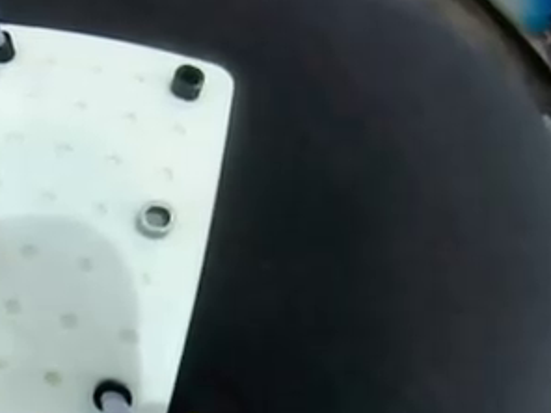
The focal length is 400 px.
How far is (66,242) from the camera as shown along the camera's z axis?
0.385 ft

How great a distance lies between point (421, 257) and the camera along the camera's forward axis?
18.7 cm

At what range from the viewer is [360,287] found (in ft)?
0.546

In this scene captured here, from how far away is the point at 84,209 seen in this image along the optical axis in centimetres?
12.4

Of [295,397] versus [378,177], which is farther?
[378,177]

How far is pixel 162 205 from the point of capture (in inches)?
5.18

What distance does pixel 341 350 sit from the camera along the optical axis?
0.154 m

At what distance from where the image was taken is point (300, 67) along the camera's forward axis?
195 mm

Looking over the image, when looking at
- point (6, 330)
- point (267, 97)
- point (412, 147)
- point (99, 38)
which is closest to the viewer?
point (6, 330)

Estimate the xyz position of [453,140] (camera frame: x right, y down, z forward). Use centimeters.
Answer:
(11.5, -4.5, 23.0)

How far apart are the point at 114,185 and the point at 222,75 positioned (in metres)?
0.072

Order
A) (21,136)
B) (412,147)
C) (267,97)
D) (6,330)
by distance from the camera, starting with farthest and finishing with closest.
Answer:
(412,147)
(267,97)
(21,136)
(6,330)

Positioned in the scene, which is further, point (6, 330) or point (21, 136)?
point (21, 136)

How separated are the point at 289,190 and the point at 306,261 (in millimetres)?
30

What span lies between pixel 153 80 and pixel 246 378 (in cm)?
12.2

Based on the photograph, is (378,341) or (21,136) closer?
(21,136)

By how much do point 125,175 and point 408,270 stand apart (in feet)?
0.436

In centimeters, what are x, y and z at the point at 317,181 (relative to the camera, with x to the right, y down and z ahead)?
(1.9, -1.1, 17.4)

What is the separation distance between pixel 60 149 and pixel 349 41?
173mm

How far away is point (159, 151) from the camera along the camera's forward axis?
142 millimetres

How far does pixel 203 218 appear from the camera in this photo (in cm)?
14.2

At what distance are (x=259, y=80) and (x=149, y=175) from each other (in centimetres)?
7.6

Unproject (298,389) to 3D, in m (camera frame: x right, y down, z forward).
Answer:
(0.012, 0.068, 0.141)
